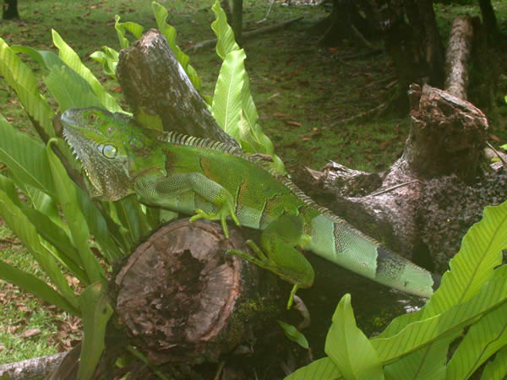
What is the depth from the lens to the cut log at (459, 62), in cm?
246.7
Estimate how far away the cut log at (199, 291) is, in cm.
127.1
